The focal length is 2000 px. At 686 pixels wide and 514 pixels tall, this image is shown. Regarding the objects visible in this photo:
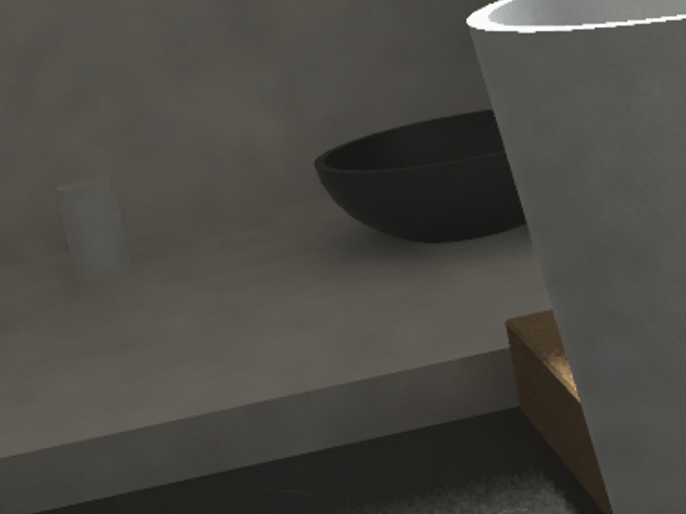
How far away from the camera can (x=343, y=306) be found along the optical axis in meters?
0.555

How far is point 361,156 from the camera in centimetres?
64.9

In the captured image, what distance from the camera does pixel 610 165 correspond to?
0.256 m

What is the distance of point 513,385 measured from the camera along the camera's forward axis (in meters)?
0.484

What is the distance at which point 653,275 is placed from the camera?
10.18 inches

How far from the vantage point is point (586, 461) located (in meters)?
0.410

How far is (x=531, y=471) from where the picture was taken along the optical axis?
43.8 centimetres
